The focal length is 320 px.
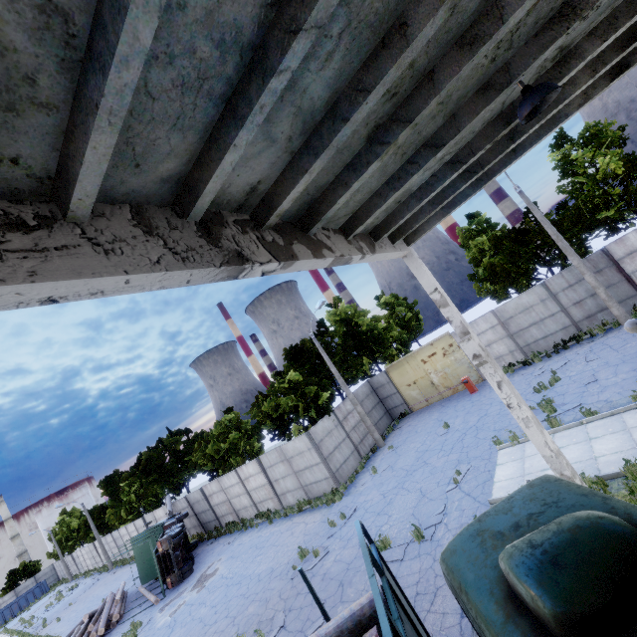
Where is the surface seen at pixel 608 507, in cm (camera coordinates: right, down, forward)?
(264, 172, 290)

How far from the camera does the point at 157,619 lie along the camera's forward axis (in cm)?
1688

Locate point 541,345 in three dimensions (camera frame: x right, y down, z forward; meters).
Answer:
(13.20, 1.62, 18.81)

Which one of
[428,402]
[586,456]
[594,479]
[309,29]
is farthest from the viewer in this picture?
[428,402]

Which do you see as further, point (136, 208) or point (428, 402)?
point (428, 402)

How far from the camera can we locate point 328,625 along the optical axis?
3631 mm

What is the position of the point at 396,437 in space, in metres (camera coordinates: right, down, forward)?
(5.16, 7.86, 21.05)

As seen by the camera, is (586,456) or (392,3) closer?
(392,3)

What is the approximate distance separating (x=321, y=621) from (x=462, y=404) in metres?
13.7

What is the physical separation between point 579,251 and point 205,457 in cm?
3196

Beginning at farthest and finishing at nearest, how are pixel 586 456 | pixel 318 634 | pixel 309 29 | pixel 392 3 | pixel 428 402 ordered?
1. pixel 428 402
2. pixel 586 456
3. pixel 318 634
4. pixel 392 3
5. pixel 309 29

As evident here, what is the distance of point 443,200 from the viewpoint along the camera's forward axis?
712cm

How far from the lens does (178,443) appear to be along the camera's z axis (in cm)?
3653

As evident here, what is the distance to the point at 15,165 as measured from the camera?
2.19m

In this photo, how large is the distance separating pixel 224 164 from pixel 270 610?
14.8m

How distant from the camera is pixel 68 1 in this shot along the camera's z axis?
5.47ft

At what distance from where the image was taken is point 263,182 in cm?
395

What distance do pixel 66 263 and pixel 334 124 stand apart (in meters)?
2.87

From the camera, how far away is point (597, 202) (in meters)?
18.5

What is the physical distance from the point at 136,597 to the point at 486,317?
31.0 metres

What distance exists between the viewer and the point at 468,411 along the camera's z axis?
17766 mm

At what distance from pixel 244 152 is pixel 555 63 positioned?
17.3 ft

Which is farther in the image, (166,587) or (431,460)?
(166,587)
